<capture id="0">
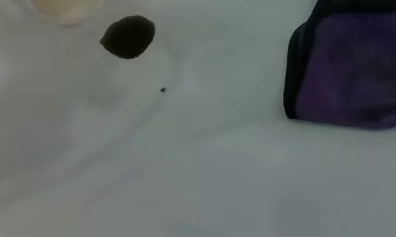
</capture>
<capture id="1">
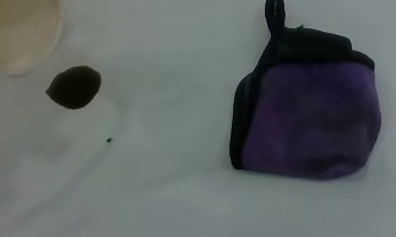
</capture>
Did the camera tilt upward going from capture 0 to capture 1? yes
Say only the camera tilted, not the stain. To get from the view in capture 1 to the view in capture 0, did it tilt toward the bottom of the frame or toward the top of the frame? toward the bottom of the frame
